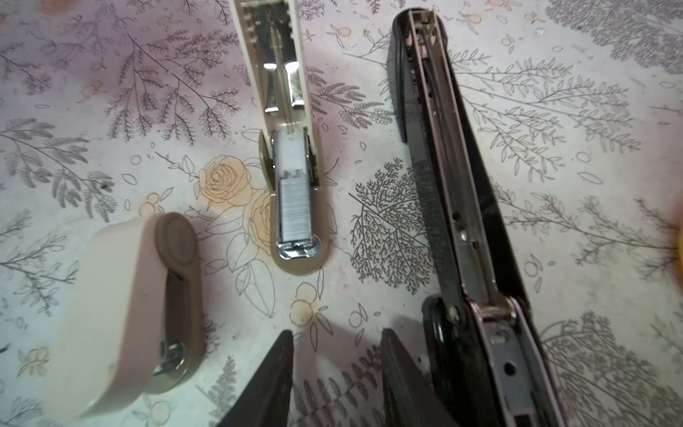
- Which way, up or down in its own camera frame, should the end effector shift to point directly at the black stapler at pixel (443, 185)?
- Up.
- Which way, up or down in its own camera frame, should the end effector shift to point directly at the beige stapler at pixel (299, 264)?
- Up.
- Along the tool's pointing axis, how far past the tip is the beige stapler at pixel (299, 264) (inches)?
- 1 inch.
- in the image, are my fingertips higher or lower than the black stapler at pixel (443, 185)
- In the image, the fingertips appear lower than the black stapler at pixel (443, 185).
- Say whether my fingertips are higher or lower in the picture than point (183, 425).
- In the picture, the fingertips appear higher than point (183, 425).
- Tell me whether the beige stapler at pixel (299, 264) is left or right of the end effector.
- Left.
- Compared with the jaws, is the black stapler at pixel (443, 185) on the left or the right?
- Right.
